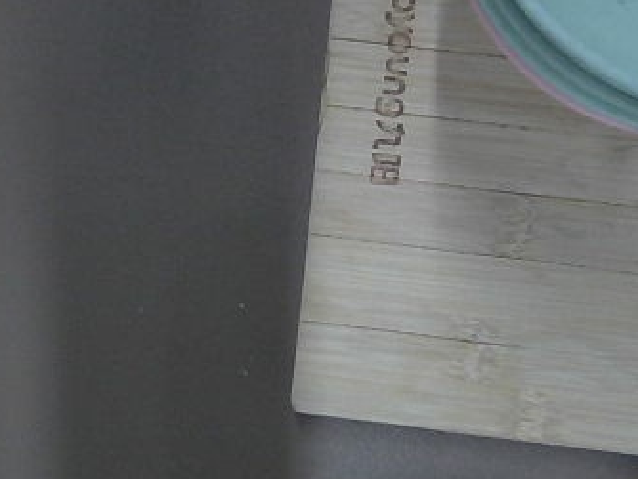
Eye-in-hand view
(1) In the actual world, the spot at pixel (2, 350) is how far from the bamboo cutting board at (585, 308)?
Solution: 21.4cm
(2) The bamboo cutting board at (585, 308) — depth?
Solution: Its depth is about 29.6cm.
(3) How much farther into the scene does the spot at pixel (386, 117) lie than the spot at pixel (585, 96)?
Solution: It's 9.1cm deeper.
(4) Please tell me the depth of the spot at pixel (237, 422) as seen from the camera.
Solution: It's roughly 33.3cm from the lens.
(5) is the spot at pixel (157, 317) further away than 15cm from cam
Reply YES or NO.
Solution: YES
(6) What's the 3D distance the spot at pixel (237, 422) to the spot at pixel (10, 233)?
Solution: Straight line: 10.9cm.
